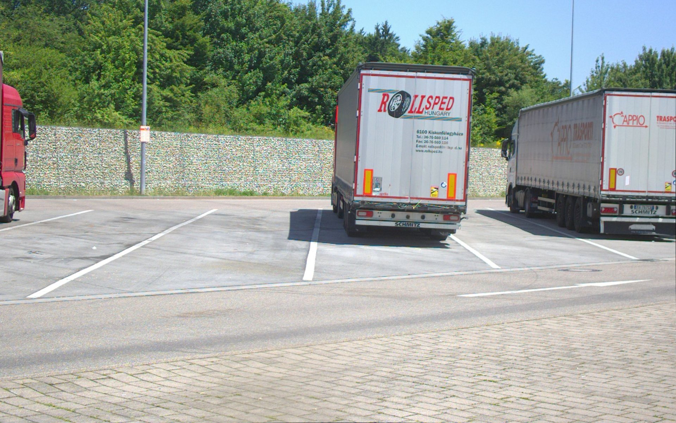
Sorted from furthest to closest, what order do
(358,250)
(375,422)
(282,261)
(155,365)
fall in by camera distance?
(358,250) → (282,261) → (155,365) → (375,422)

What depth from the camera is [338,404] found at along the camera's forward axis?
7.73 meters

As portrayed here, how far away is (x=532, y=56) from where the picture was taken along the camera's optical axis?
72.8 metres

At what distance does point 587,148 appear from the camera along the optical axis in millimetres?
35119

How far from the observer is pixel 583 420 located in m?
7.43

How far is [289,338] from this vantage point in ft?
37.3

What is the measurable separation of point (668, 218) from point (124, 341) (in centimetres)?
2363

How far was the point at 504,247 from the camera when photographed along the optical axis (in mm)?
27566

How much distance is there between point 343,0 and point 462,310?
4915 centimetres

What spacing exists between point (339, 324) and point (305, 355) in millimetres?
3313

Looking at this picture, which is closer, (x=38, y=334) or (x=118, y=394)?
(x=118, y=394)

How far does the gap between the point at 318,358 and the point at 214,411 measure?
2280 mm

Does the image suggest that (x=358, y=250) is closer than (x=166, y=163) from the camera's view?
Yes

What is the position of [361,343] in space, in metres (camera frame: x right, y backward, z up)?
(0.21, -10.14, -1.14)

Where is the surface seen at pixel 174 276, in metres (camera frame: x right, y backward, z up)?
(-2.50, -18.69, -1.06)

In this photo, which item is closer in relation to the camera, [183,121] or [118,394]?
[118,394]

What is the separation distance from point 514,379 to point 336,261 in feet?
44.9

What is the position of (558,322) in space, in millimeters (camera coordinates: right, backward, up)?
(2228, -12072, -1138)

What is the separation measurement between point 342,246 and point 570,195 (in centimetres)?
1427

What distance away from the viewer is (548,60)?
2888 inches

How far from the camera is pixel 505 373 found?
9064mm

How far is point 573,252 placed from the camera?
27.1m

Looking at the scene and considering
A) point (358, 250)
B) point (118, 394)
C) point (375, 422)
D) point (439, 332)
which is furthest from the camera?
point (358, 250)
